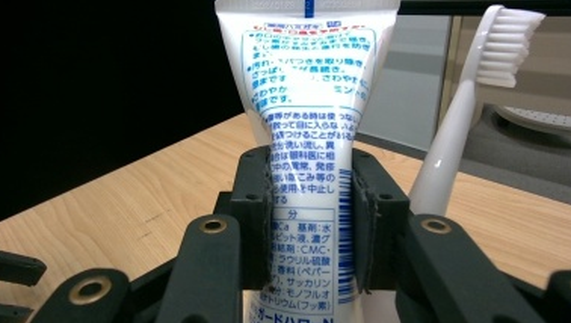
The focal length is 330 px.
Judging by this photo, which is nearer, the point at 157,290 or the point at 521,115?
the point at 157,290

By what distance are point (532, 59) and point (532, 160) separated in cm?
53.1

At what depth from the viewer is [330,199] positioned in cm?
8.7

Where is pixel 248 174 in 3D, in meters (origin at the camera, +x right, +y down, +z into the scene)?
(-0.010, 0.003, 0.086)

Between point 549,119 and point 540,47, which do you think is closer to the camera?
point 540,47

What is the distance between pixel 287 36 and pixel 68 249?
35.0cm

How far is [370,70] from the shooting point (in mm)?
96

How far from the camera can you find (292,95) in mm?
94

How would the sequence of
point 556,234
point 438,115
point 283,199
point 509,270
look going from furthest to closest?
1. point 438,115
2. point 556,234
3. point 509,270
4. point 283,199

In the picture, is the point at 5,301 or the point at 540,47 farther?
the point at 540,47

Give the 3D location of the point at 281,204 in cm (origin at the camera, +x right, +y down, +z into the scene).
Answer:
(-0.1, 1.1, 8.8)

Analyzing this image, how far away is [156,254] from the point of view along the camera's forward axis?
12.49 inches

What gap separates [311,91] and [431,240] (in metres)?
0.050

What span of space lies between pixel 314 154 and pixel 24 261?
30.2cm

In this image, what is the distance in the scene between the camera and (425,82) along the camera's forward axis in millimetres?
1290

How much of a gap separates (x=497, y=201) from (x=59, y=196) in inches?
20.36

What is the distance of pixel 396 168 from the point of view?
0.412 m

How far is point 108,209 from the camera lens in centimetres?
38.7

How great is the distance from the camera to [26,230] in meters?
0.365

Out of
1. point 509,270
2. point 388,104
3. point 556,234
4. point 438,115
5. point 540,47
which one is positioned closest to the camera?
point 509,270

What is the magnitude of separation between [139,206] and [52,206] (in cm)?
11.9

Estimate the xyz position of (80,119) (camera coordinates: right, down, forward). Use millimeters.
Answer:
(-514, -104, 802)

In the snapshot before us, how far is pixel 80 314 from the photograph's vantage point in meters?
0.051
